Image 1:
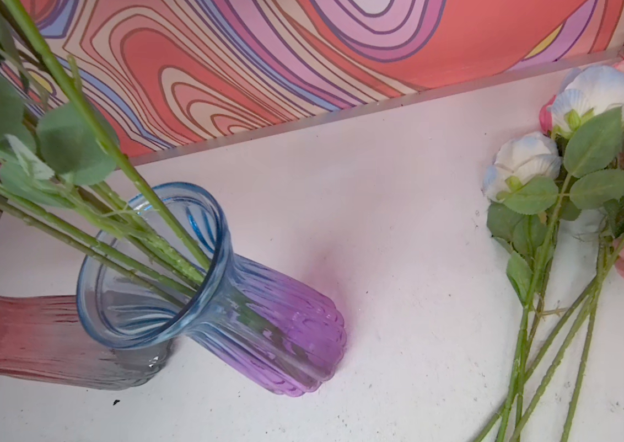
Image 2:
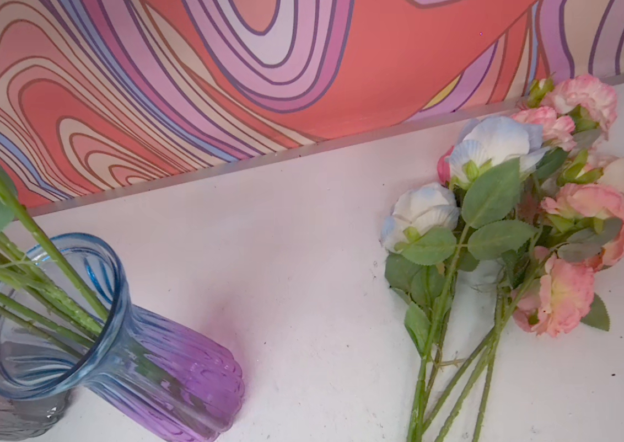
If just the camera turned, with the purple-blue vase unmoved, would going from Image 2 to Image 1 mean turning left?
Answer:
yes
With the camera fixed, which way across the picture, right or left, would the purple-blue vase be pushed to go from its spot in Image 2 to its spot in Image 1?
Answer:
right
